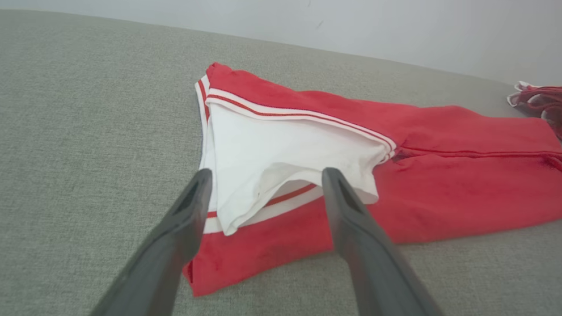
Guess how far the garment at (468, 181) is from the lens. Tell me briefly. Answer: I'd say 252mm.
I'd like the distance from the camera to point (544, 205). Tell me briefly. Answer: Maybe 264mm.
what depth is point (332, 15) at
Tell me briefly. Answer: Its depth is about 596mm.
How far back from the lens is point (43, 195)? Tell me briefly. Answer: Roughly 167mm from the viewpoint.
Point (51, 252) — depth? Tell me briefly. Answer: The camera is 147mm from point (51, 252).
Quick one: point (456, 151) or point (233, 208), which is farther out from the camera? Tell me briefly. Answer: Point (456, 151) is further away.
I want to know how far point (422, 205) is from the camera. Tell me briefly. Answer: Its depth is about 214mm.
